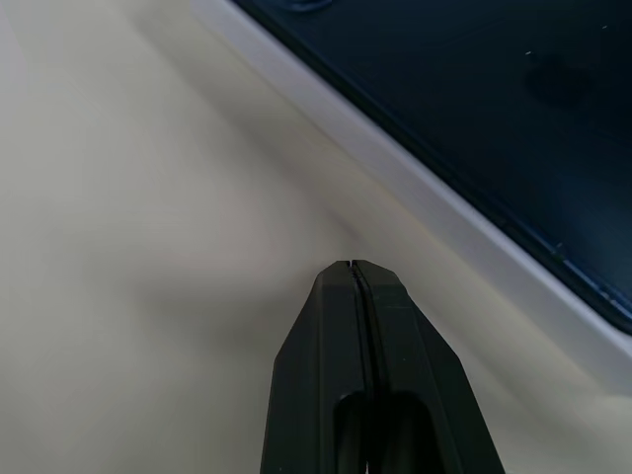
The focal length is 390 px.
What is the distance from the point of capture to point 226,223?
0.362 feet

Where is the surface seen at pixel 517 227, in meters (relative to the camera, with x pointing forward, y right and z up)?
(0.088, 0.046, 0.003)

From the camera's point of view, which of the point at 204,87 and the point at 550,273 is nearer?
the point at 550,273

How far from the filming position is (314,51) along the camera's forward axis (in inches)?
3.78

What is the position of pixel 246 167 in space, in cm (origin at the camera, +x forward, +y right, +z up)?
(11.8, -2.1, 2.2)

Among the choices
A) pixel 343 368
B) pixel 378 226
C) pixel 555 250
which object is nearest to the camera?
pixel 343 368

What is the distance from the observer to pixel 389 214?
4.24 inches

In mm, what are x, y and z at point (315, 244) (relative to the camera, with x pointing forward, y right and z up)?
(106, 0, -1)

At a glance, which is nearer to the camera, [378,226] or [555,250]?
[555,250]

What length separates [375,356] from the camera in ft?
0.206

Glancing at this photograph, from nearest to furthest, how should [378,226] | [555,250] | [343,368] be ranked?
[343,368] → [555,250] → [378,226]

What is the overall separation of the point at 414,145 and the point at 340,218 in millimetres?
29

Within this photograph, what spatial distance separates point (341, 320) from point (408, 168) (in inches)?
1.62

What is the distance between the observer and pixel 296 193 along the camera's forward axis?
0.379 feet

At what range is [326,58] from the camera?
0.307 feet

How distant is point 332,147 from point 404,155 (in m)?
0.029

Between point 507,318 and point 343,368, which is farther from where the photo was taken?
point 507,318

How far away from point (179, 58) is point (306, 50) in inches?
2.03

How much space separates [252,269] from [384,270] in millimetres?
35

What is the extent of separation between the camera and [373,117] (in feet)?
0.313

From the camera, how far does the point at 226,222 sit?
0.110 meters

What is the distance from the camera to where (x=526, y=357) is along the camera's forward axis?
9.7 centimetres
